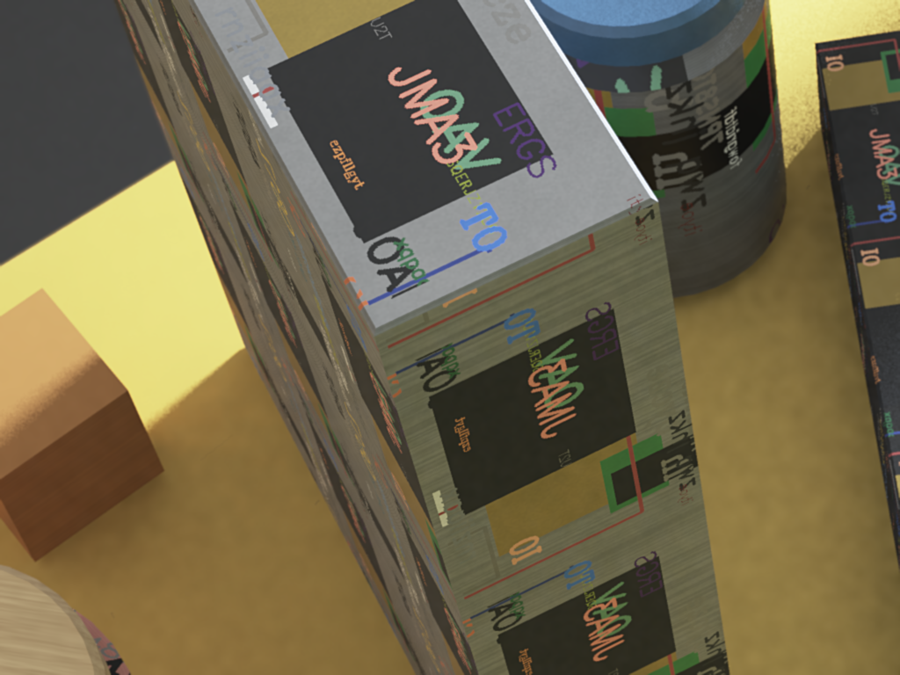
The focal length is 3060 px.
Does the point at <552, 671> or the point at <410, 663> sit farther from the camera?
the point at <410, 663>
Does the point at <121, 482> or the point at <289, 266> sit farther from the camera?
the point at <121, 482>
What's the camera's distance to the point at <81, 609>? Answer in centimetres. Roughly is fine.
approximately 79 centimeters
